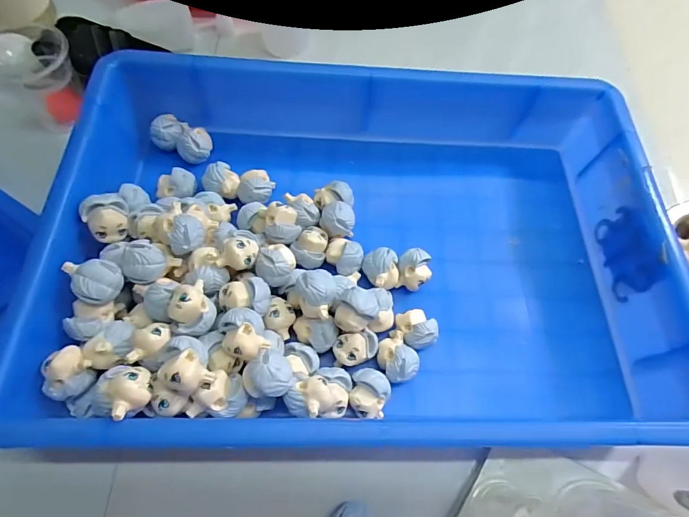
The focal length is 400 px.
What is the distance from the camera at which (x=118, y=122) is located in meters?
0.280

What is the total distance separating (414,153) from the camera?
334 mm

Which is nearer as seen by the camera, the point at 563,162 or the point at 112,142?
the point at 112,142

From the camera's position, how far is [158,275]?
0.233 m

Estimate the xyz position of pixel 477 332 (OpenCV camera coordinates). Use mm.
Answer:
(89, 50, 267)

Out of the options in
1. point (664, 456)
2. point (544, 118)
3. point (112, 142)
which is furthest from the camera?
point (544, 118)

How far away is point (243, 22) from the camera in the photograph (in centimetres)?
37.2

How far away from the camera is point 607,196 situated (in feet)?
0.936

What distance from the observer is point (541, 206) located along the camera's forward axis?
1.040 ft

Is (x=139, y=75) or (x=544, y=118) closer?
(x=139, y=75)

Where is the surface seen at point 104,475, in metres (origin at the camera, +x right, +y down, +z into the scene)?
(-0.133, 0.120, 0.223)

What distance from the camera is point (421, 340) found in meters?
0.243

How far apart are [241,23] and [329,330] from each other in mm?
306

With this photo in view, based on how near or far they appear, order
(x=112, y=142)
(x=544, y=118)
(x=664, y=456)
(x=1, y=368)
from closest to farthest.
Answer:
1. (x=1, y=368)
2. (x=664, y=456)
3. (x=112, y=142)
4. (x=544, y=118)

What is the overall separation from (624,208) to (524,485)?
19.1 cm

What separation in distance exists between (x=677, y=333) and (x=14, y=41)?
20.55 inches

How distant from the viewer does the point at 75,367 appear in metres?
0.203

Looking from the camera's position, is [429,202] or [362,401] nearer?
[362,401]

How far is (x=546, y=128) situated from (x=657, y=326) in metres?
0.170

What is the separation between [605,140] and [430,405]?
22.7 cm

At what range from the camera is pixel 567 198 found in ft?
1.050

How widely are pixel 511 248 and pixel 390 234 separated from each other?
0.090 meters

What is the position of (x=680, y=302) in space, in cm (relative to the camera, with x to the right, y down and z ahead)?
(19.3, 2.5, 22.7)
